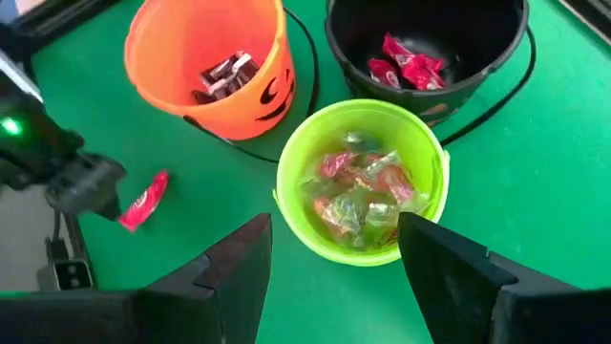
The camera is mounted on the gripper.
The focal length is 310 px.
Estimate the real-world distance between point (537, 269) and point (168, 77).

The vector from point (537, 269) to point (168, 77) has a length of 46.5 cm.

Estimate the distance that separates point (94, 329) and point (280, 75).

The real-world distance between point (94, 329) and point (280, 75) is approximately 32.0 cm.

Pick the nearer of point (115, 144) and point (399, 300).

Weighing point (115, 144) against point (399, 300) for camera distance, the nearer is point (399, 300).

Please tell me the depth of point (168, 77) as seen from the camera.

The range from the camera to point (168, 77) is 36.4 cm.

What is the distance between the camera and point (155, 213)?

Along the camera's viewing axis, point (155, 213) is 42.5 cm out.

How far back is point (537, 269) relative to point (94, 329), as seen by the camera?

Subtracting the depth of point (94, 329) from that of point (537, 269) gives 29.3 cm.

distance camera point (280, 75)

The distance between the lens and point (280, 75) is 33.2 cm.

